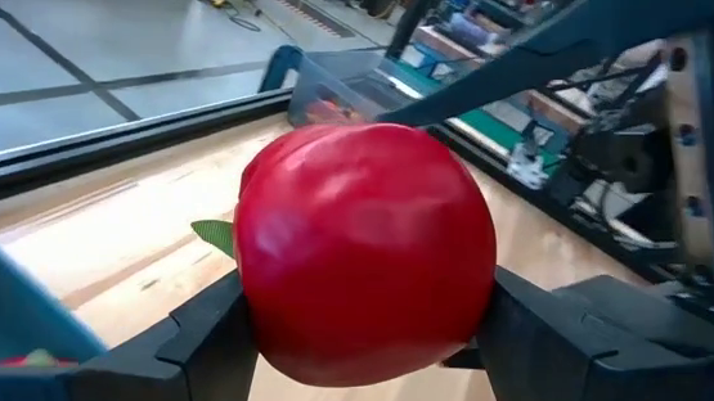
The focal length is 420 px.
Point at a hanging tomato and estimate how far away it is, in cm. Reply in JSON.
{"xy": [363, 255], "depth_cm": 7.8}
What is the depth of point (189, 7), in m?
3.29
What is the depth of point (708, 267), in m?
0.12
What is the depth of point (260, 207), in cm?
8.4
